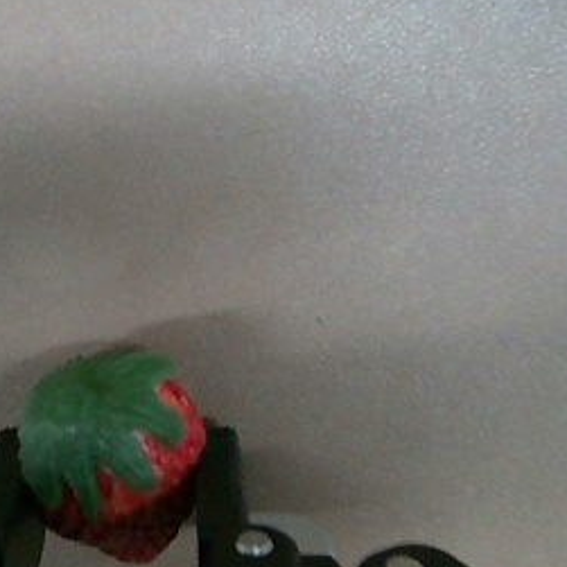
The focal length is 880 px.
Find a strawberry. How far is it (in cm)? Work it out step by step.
Pixel: (111, 434)
Endpoints: (91, 545), (128, 350)
Size in pixels = sqrt((128 - 91)^2 + (545 - 350)^2) = 198 px
Real size: about 3.2 cm
Distance from the camera = focal length * real size / size in pixels = 880 * 3.2 / 198 = 14.2 cm
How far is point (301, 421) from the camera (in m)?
0.16
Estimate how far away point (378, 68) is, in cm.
15.7
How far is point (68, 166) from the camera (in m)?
0.16
